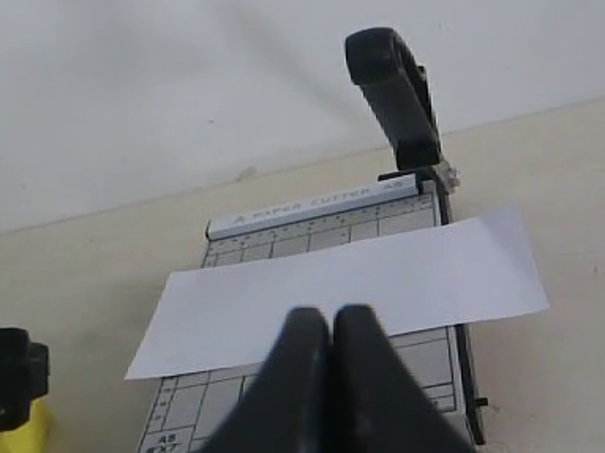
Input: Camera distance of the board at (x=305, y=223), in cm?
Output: Roughly 57 cm.
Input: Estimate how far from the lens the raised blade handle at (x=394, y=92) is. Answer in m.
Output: It's 0.28 m away.
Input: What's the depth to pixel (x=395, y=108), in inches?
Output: Its depth is about 12 in.
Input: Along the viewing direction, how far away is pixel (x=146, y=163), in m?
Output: Looks like 0.74 m.
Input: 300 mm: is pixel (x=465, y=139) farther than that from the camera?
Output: yes
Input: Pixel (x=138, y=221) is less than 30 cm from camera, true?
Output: no
